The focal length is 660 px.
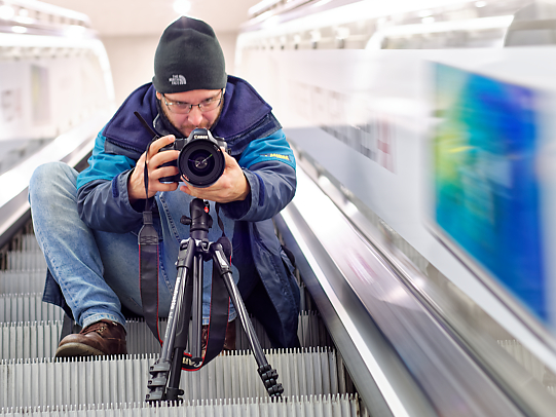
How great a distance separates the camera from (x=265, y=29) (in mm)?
5297

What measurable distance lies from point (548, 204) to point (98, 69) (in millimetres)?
7655

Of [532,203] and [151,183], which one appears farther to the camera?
[151,183]

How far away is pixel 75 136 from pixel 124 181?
3.60 m

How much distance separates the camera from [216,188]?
1.93 m

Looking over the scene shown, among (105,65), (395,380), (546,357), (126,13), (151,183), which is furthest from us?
(126,13)

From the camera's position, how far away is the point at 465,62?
5.08 ft

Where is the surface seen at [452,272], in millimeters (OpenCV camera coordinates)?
(422, 155, 1622)

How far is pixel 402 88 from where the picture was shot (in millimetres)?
2070

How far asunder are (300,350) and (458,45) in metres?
1.11

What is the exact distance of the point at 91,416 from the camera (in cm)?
169

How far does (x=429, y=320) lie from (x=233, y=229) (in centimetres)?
94

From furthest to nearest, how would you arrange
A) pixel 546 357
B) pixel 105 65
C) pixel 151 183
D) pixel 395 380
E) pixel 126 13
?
pixel 126 13, pixel 105 65, pixel 151 183, pixel 395 380, pixel 546 357

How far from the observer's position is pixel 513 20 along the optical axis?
4.36 ft

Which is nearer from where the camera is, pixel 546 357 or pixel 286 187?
pixel 546 357

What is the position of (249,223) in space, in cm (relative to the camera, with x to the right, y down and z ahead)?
(-10, 5, 237)

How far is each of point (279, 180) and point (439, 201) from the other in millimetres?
617

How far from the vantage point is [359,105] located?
2.68m

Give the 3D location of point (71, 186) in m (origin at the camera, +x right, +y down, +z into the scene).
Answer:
(-0.79, -0.08, 2.47)

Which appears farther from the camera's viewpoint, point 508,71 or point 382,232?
point 382,232

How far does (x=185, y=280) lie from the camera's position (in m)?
1.79

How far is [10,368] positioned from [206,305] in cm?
67

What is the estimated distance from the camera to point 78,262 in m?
2.30
